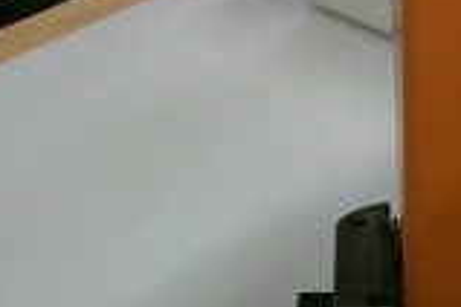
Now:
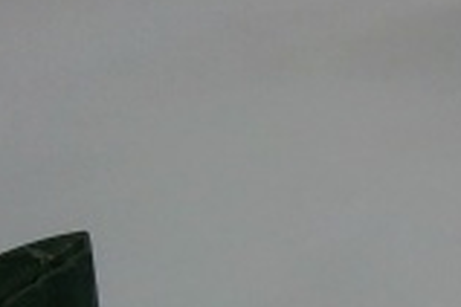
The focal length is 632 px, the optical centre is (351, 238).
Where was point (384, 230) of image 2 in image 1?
out of view
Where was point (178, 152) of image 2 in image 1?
out of view
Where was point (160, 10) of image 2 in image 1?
out of view
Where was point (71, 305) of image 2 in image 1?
on the gripper
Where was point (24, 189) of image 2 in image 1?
out of view
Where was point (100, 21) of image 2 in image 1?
out of view
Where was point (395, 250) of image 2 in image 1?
out of view
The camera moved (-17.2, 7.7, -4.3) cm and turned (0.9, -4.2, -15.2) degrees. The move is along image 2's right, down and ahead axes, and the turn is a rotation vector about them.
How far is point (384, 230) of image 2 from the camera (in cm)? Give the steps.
Match in image 1: out of view, so can't triangulate
Depth by eye: about 21.5 cm
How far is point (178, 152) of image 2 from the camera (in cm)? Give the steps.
Match in image 1: out of view, so can't triangulate
Depth by eye: about 24.2 cm
